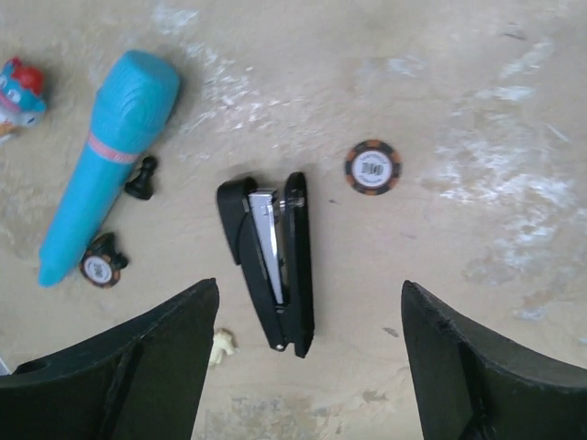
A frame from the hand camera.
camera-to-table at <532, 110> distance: 237 millimetres
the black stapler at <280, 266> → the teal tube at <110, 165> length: 140 millimetres
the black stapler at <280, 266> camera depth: 301 millimetres
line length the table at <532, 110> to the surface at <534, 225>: 81 millimetres
